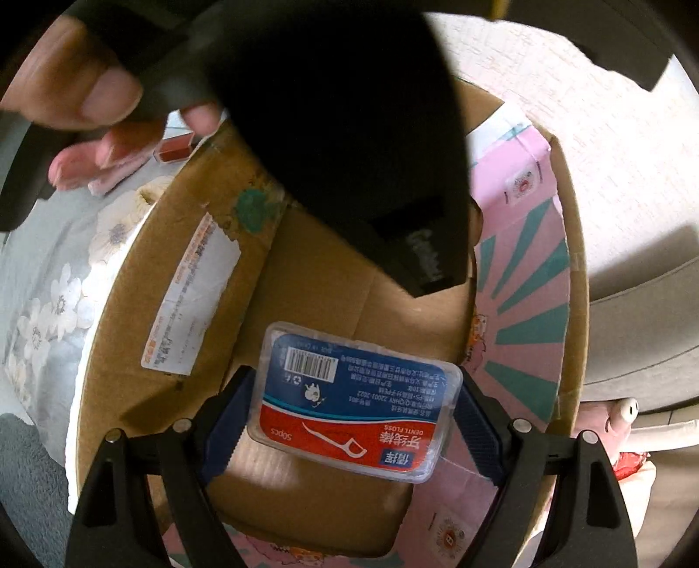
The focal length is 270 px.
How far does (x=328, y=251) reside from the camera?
19.2 centimetres

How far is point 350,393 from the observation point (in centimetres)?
8.5

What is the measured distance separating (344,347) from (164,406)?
9.7cm

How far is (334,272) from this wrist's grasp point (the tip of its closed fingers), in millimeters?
78

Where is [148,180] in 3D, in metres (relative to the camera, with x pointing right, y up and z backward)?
(-0.203, 0.114, -0.198)

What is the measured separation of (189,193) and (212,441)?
86mm

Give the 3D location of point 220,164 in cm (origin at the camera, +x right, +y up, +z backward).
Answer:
(-5.4, 5.4, -9.5)

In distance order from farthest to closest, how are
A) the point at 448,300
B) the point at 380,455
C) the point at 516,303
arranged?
the point at 448,300, the point at 516,303, the point at 380,455

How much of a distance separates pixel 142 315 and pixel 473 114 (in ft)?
0.72

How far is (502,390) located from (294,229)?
176mm

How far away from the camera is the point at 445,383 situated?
85mm

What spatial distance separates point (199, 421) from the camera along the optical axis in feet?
0.22

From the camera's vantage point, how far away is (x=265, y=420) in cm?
8.7

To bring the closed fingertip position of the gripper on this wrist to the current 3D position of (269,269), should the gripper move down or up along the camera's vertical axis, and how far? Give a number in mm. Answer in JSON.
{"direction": "up", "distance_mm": 54}

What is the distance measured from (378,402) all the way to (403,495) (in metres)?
0.13

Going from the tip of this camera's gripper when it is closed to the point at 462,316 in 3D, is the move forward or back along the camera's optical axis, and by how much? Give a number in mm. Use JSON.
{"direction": "forward", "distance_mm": 51}

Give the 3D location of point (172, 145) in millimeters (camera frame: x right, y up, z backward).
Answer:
(-168, 140, -185)

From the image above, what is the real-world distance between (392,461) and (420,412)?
2.1cm

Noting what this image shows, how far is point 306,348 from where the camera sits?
0.09 m

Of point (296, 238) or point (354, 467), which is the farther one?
point (296, 238)

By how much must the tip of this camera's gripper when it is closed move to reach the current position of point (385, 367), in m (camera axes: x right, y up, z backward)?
(0.011, 0.012, 0.043)

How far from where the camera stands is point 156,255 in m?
0.08

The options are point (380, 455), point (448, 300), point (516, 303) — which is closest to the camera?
point (380, 455)

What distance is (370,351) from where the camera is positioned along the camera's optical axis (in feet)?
0.29

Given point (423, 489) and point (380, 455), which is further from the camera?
point (423, 489)

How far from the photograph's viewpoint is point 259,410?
8.7 cm

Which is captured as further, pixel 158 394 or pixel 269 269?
pixel 269 269
